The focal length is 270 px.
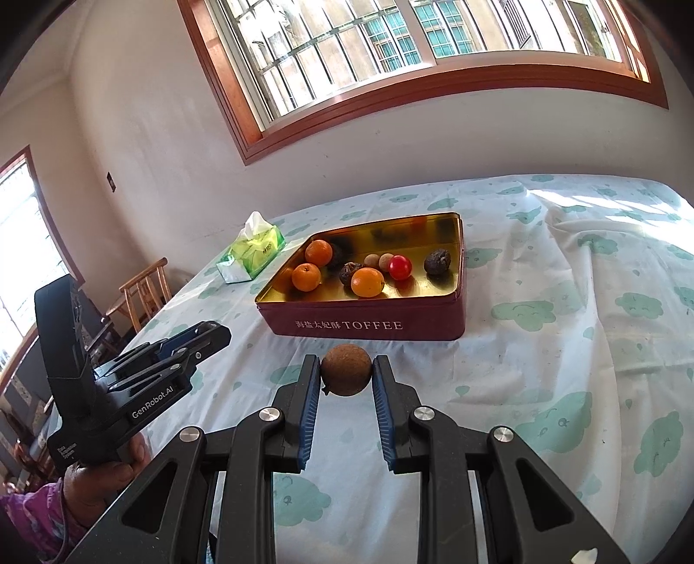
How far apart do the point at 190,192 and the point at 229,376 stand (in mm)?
1335

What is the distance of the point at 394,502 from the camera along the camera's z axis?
13.4 centimetres

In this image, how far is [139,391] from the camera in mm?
114

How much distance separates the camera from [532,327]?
0.648 ft

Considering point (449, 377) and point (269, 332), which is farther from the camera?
point (269, 332)

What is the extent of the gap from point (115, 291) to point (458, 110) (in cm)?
318.8

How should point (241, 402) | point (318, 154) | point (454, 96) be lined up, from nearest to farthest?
point (241, 402) → point (454, 96) → point (318, 154)

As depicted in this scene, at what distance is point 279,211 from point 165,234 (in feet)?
4.06

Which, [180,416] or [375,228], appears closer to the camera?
[180,416]

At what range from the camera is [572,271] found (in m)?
0.21

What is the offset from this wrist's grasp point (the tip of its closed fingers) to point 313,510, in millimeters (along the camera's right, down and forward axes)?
(-24, 116, 14)

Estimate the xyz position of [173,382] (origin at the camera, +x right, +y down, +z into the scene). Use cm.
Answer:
(-10.6, 5.4, 13.3)

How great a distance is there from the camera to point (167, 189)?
1.28m

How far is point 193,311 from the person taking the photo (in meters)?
0.49

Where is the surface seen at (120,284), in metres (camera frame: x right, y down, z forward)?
(-2.443, -0.119, 2.135)

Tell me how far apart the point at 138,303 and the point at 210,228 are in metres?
0.66

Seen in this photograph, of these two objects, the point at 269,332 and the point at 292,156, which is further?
the point at 292,156

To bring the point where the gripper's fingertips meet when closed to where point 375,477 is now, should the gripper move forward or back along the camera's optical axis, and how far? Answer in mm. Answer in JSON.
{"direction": "forward", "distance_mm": 24}

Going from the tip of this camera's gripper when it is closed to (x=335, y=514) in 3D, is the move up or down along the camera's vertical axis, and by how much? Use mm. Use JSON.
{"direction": "down", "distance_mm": 113}

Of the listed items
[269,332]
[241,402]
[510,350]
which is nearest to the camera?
[510,350]

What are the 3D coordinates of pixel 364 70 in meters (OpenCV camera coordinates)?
(0.066, -0.810, 0.711)

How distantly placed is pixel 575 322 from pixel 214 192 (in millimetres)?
1381

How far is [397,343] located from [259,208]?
39.99 inches

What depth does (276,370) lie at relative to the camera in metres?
0.28

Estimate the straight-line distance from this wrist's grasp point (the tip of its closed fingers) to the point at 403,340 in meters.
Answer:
0.13

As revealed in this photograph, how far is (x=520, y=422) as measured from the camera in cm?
14.3

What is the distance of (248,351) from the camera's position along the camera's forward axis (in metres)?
0.32
